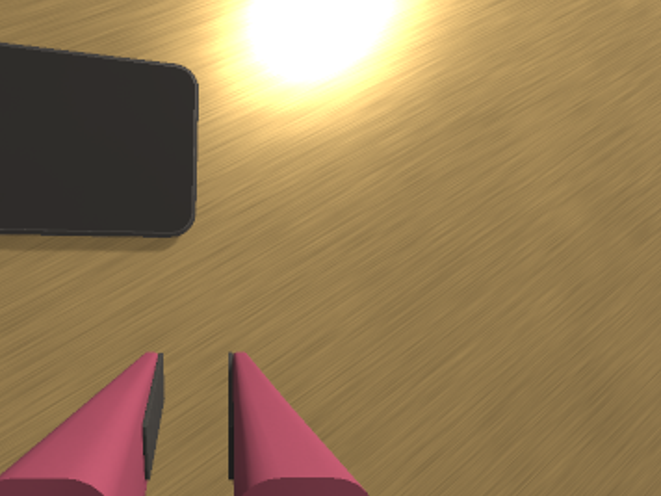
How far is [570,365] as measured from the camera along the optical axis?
10.93 inches

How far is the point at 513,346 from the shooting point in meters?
0.261

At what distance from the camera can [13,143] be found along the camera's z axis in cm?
14.4

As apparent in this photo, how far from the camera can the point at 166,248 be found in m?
0.179

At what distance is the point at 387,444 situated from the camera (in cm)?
22.6

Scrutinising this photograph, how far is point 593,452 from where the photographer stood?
28.2cm

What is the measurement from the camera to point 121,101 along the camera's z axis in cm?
16.1

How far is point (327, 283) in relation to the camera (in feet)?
0.698
